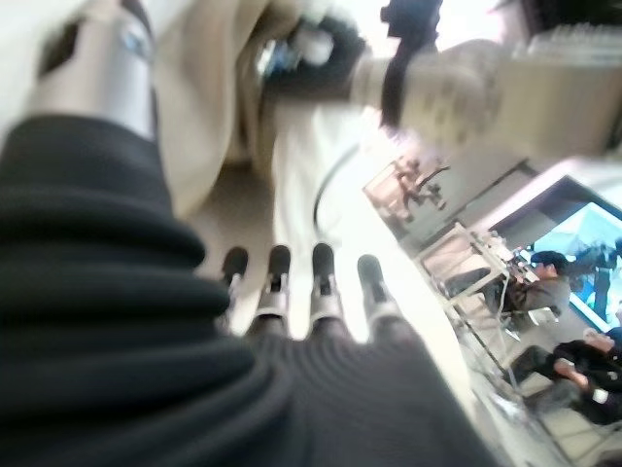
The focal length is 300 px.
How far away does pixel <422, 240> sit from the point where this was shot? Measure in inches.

About 129.6 inches

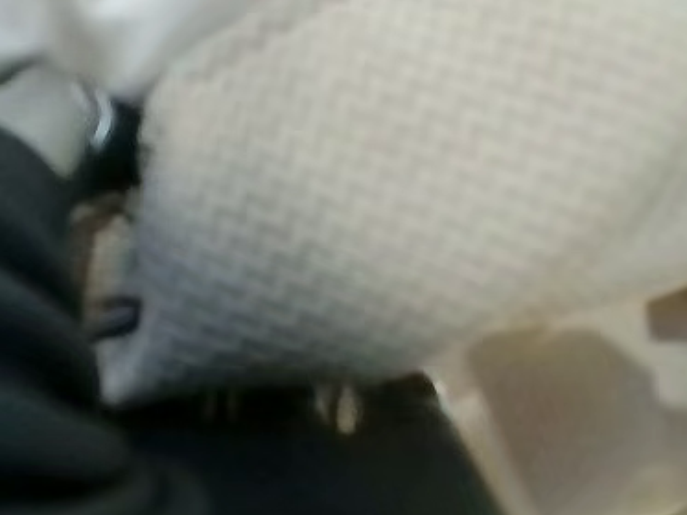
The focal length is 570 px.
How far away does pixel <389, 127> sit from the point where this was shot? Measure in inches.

About 3.3 inches

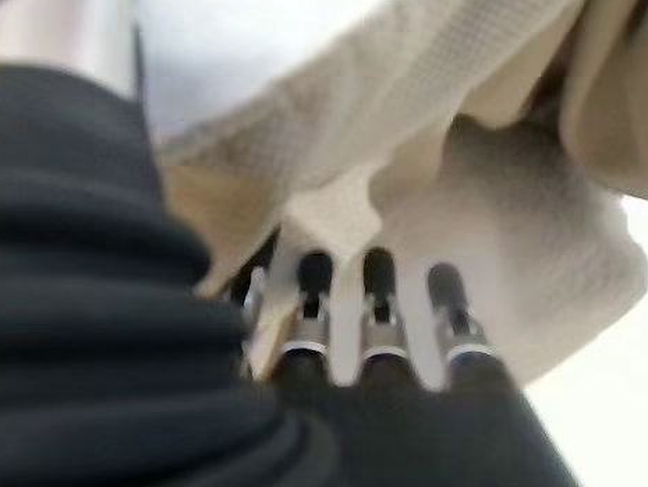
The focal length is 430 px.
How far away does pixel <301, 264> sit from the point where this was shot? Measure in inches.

About 5.7 inches

